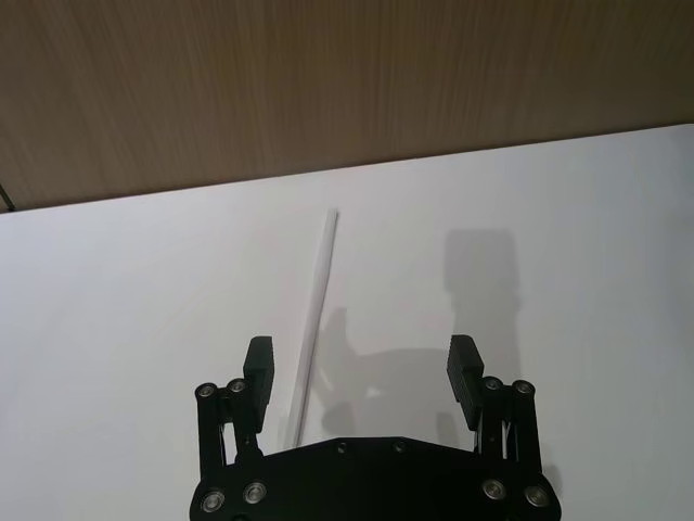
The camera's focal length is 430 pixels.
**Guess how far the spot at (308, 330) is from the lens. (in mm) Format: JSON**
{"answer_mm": 264}

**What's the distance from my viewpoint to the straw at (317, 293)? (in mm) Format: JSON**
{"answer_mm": 289}

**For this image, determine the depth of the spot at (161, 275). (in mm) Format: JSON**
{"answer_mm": 306}

